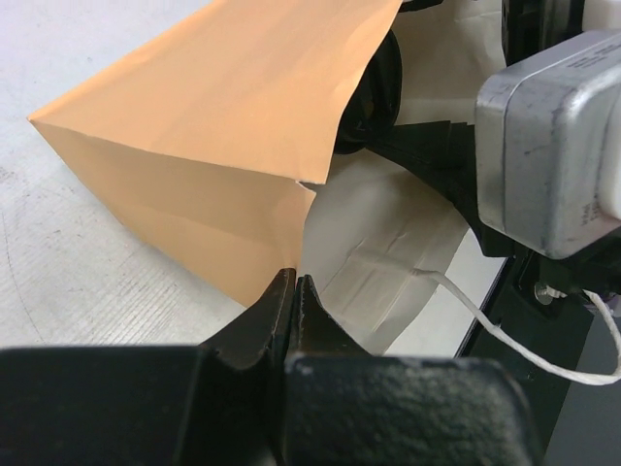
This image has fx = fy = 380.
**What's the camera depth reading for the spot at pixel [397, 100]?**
~23.3 cm.

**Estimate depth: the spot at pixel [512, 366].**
~43.2 cm.

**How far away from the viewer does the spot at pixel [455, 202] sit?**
~18.9 cm.

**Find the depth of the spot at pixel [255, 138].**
~13.0 cm.

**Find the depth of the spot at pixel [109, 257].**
~32.9 cm.

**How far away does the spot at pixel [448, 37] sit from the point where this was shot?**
~21.2 cm.

